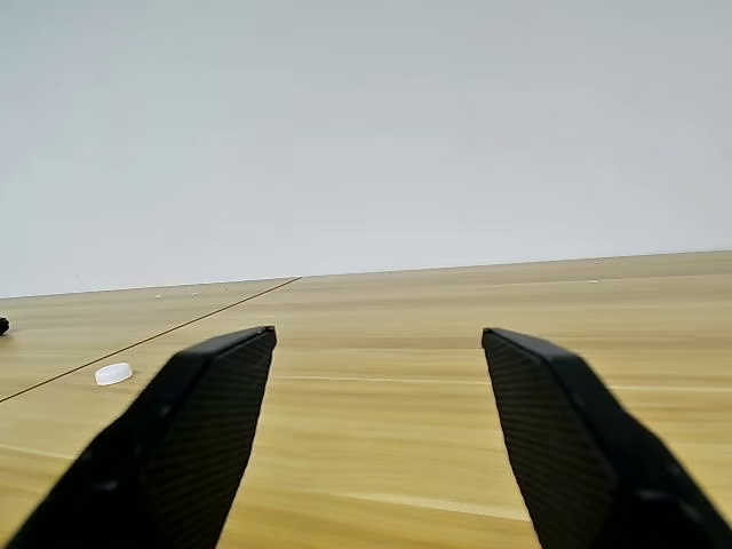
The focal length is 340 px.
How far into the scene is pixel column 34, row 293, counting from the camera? 0.851 meters
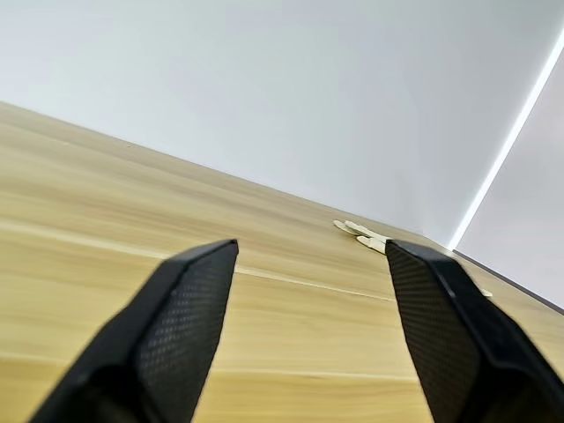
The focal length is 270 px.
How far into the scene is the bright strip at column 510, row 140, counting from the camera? 0.781 meters
